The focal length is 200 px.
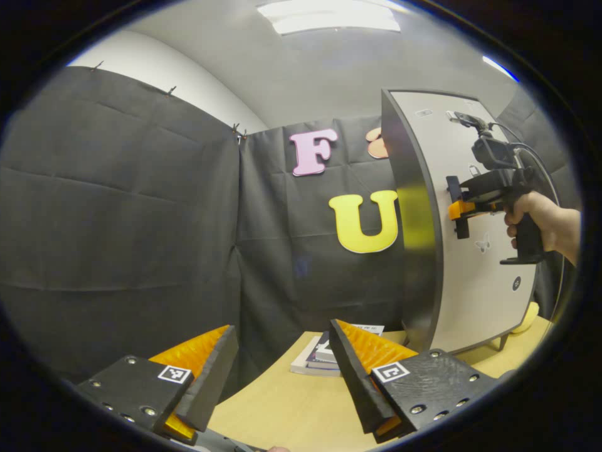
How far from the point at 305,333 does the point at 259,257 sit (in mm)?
528

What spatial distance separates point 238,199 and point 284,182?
11.27 inches

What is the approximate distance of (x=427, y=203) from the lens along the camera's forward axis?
1.315ft

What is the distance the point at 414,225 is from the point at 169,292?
888 millimetres

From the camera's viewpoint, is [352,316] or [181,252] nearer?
[181,252]

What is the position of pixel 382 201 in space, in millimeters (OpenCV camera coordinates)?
(404, -138, 930)

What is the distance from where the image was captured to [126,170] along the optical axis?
0.494m

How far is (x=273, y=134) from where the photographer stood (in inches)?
47.02

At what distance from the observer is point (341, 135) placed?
1.091m

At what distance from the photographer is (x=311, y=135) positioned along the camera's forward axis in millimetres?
1135

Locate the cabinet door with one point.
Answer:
(483, 276)

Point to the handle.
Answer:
(456, 201)

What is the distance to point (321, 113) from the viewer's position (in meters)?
2.385

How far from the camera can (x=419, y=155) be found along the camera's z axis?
1.316 feet

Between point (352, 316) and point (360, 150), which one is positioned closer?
point (352, 316)

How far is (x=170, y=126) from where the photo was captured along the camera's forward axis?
69.5 centimetres

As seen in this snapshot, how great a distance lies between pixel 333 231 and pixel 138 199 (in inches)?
34.49

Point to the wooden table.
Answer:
[288,408]

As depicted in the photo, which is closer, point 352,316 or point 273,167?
point 352,316

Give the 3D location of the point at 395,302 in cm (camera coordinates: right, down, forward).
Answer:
(47.5, 41.9, 84.6)
